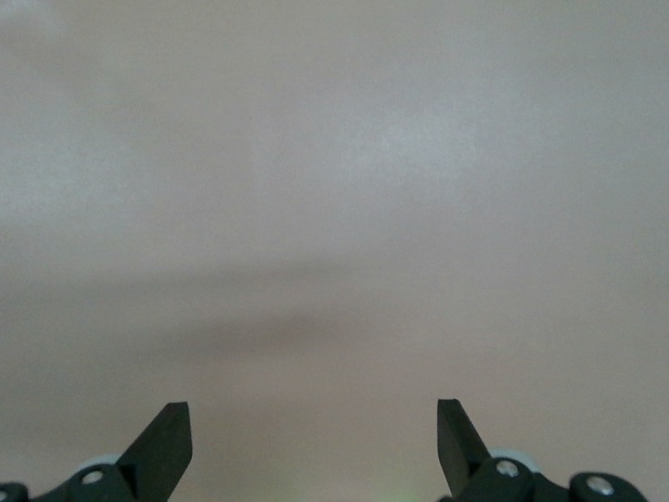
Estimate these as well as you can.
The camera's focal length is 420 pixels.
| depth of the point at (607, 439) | 26 in |
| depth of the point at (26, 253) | 26 in |
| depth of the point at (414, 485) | 27 in |
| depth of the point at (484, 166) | 24 in |
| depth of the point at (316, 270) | 26 in |
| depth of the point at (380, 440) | 27 in |
